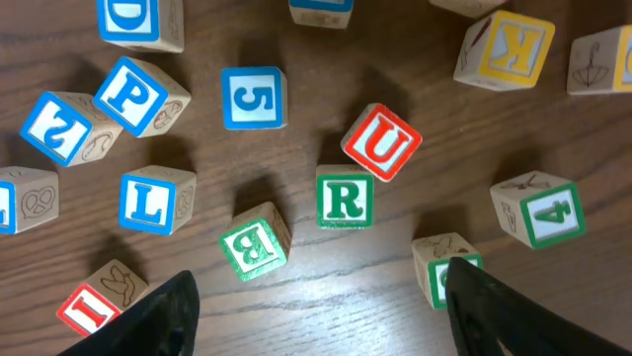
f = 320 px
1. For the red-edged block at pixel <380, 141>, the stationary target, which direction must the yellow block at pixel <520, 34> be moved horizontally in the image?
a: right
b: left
b
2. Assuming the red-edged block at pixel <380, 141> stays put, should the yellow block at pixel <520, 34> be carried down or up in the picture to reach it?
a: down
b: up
a
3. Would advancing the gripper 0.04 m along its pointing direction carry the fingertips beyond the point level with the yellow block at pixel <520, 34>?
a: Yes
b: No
b
